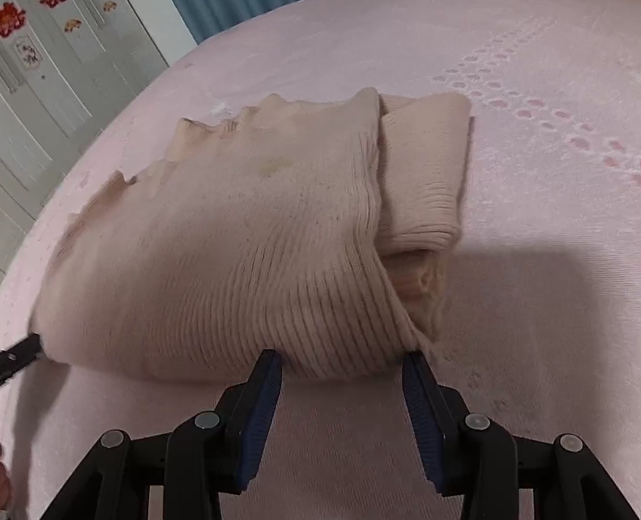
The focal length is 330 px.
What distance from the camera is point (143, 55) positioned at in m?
1.770

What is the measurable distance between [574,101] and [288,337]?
28.2 cm

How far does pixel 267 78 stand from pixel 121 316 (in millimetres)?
383

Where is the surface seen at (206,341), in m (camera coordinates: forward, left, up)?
(0.139, 0.052, -0.036)

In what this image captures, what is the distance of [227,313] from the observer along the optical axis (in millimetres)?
137

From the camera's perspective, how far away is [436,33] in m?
0.350

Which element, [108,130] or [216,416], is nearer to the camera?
[216,416]

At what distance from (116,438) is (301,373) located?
0.078m

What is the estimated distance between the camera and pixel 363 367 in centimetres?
12.1

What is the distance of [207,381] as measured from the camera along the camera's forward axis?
0.494 feet

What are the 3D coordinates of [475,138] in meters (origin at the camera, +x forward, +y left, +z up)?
(0.193, -0.103, 0.084)

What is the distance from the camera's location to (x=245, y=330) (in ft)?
0.429

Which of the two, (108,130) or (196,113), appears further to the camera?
(108,130)

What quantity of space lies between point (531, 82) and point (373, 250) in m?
0.250

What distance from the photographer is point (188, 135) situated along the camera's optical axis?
1.021ft

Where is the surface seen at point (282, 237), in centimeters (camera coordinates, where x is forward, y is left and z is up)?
(14.9, 1.7, 1.0)

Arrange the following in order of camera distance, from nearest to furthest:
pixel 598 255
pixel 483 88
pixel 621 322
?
pixel 621 322
pixel 598 255
pixel 483 88

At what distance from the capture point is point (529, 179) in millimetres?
158

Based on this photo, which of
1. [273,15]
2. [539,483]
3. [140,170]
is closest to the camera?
[539,483]

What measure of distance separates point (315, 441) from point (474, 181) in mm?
158

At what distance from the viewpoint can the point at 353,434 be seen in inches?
4.52

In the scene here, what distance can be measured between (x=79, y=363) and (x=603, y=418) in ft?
1.029

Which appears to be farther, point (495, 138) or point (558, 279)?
point (495, 138)
